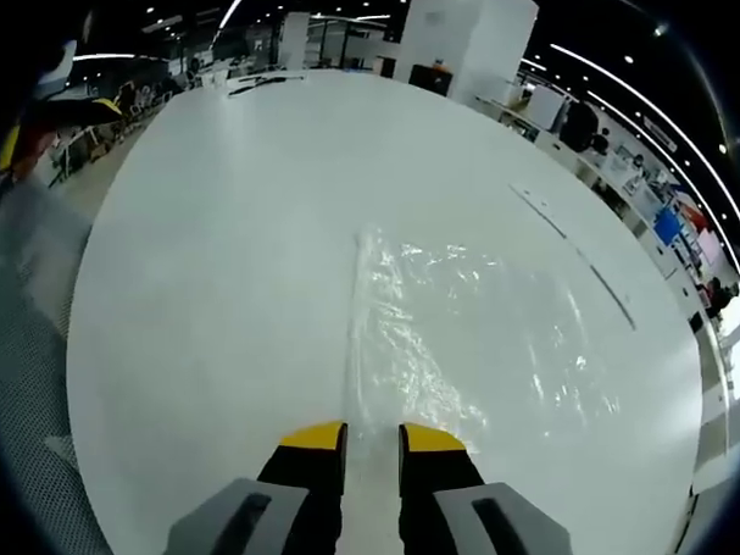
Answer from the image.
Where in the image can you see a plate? Not in view
Compare the depth of point (437, 311) and point (268, 342); which is closer to the camera? point (268, 342)
I need to know which of point (393, 270) and point (234, 179) is farther from the camera. point (234, 179)
